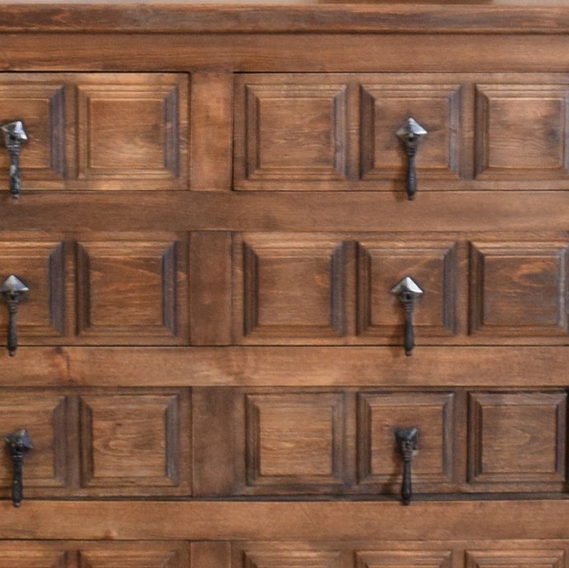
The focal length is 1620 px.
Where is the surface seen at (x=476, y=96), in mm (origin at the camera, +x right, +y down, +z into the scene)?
(233, -228, 1988)

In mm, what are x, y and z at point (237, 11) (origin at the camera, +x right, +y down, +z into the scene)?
(-55, -322, 1919)

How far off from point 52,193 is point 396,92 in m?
0.44

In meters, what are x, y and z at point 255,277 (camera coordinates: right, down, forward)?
(-0.04, -0.01, 2.03)

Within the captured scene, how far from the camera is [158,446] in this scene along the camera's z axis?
208 cm

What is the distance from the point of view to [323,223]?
201 cm

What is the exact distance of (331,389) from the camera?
6.79ft

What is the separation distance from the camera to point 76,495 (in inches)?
82.4

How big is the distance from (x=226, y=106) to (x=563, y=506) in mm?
676

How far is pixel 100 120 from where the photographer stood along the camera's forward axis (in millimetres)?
1971

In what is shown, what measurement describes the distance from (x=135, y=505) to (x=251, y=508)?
151 mm

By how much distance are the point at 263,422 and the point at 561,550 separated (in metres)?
0.42

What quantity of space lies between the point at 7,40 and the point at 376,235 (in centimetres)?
51

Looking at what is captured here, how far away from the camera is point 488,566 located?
2122mm

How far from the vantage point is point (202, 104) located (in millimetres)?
1972

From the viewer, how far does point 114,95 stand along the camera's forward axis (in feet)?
6.44

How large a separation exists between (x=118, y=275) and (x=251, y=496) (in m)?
0.34

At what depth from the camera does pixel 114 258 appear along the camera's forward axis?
2.01 meters
